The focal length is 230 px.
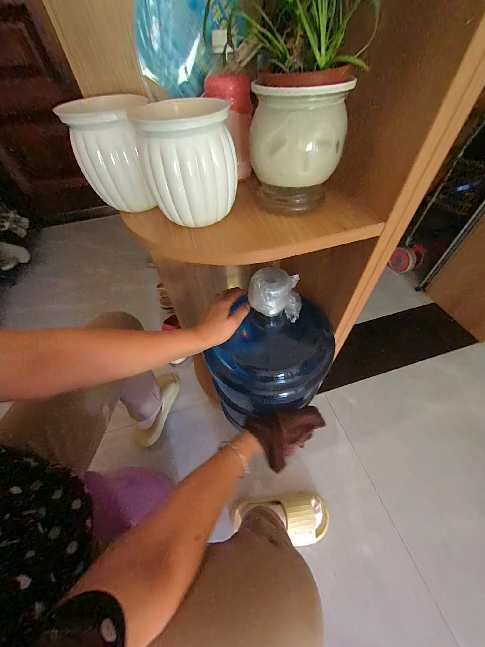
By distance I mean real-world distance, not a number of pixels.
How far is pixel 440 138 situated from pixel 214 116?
219mm

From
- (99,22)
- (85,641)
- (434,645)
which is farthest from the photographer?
(434,645)

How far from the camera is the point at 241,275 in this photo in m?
0.647

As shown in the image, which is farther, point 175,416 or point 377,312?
point 377,312

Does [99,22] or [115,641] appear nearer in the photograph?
[115,641]

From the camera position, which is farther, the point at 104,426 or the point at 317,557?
the point at 317,557

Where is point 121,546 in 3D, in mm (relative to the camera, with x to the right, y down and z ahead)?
(-136, 250, 256)

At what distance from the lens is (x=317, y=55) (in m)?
0.219

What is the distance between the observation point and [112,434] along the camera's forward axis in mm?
796

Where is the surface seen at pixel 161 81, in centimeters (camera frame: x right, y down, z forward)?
(-11.9, -35.6, 33.6)

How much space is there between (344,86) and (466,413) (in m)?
1.061

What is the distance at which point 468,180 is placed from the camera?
85.8 centimetres

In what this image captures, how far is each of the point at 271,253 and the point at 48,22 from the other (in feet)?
1.272

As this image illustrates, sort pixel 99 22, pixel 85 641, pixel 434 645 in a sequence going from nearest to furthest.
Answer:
pixel 85 641 < pixel 99 22 < pixel 434 645

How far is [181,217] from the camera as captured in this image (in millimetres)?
287

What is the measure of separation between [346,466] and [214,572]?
56.5cm

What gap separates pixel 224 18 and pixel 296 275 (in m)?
0.307

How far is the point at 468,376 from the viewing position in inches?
33.01

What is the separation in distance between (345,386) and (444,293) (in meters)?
0.669

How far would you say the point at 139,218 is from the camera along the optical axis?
348 mm

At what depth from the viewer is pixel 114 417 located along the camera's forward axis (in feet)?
2.617

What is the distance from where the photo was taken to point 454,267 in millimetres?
981

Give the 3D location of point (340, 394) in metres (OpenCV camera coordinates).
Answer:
(0.348, 0.253, 0.814)
